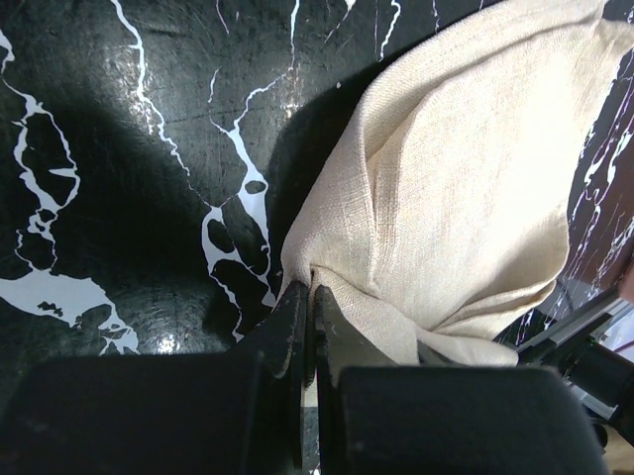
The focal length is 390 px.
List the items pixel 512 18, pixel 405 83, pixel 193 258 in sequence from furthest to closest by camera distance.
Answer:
pixel 512 18 → pixel 405 83 → pixel 193 258

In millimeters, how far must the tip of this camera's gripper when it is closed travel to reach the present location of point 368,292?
37

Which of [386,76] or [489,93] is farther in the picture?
[489,93]

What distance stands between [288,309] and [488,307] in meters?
0.193

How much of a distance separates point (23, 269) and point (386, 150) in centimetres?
12.3

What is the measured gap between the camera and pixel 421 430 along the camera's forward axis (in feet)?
0.124

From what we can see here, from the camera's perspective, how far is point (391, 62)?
0.450 ft

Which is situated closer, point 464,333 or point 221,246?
point 221,246

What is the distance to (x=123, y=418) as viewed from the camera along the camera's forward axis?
3.1cm

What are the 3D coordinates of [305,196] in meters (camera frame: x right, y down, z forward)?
(-0.005, -0.016, 0.140)

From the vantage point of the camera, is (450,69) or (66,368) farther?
(450,69)

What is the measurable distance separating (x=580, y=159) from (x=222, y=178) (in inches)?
10.49

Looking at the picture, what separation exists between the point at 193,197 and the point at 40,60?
1.87 inches

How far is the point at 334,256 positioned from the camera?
152 mm

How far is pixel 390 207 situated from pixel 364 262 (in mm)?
27

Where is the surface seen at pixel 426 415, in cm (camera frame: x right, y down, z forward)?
(1.1, 1.8, 3.9)

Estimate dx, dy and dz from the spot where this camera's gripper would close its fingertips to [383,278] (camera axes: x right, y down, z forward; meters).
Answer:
(0.033, -0.001, 0.037)

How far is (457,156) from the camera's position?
183 millimetres

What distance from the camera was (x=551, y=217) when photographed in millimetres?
265

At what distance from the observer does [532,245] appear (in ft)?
0.870

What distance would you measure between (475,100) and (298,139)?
0.094 metres

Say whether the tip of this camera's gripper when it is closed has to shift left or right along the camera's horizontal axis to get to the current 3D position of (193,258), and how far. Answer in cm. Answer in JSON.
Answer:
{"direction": "left", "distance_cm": 3.8}

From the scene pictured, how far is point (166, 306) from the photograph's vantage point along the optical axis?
0.126 m

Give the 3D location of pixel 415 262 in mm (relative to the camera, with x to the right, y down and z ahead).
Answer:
(50, 11, 200)

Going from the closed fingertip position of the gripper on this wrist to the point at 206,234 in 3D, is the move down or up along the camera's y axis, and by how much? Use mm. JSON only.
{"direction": "up", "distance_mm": 22}

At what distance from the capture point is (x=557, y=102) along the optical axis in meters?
0.217

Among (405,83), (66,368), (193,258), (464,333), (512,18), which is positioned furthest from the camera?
(464,333)
